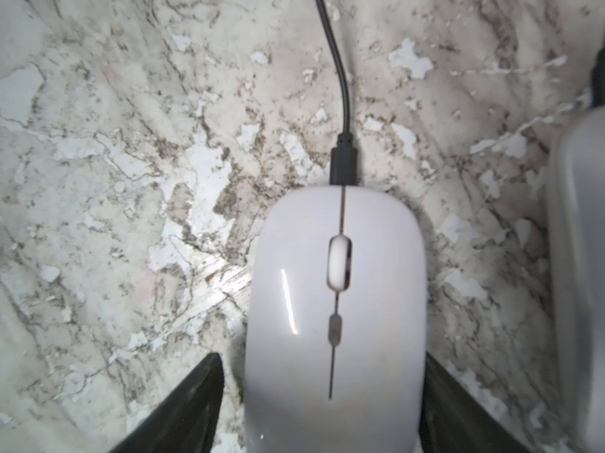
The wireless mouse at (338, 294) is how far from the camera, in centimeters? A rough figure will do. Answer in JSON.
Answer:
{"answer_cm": 7}
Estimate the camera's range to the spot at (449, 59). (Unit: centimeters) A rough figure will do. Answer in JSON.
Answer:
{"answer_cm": 9}
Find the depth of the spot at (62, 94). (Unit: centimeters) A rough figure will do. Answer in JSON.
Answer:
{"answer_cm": 11}
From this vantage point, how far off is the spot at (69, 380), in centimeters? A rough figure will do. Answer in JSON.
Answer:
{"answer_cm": 12}
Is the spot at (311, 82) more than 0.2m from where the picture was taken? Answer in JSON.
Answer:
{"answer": false}
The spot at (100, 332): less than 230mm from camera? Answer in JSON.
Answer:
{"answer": true}
